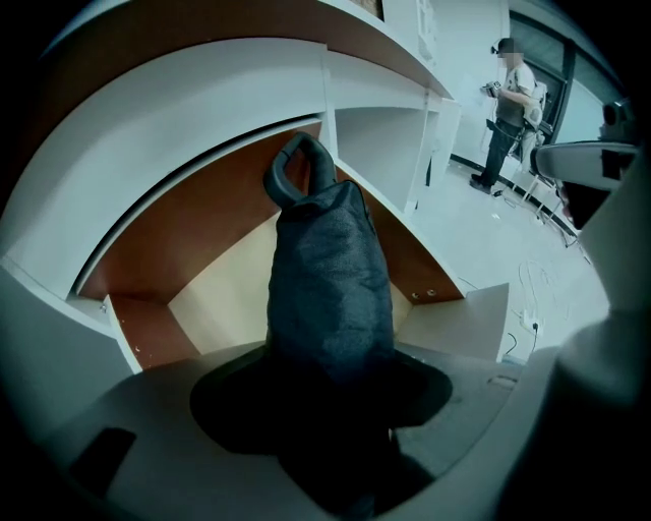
Need depth of point (395, 169) from the camera. Answer: It's about 57.1 centimetres away.
camera to the dark folded umbrella near (331, 285) distance pls Answer: 8.1 centimetres.
Based on this photo, what's the distance between point (437, 215) and point (371, 346)? Answer: Estimated: 132.3 centimetres.
point (346, 227) vs point (424, 336), which is further away Answer: That would be point (424, 336).
how far the dark folded umbrella near (331, 285) from point (346, 227) Answer: About 3.7 centimetres, straight-line.
Tell me the distance between point (332, 282) and point (424, 336). Answer: Estimated: 16.7 centimetres.
